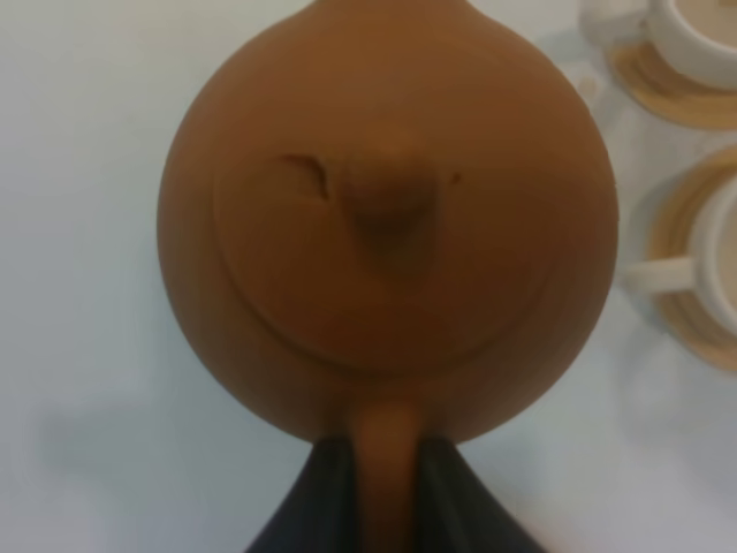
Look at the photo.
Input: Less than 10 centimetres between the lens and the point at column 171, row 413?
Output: no
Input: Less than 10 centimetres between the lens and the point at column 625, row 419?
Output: no
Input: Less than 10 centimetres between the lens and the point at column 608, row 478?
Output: no
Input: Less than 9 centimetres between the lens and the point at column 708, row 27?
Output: no
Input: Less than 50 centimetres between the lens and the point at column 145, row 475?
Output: yes
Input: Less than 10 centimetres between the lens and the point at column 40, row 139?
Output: no
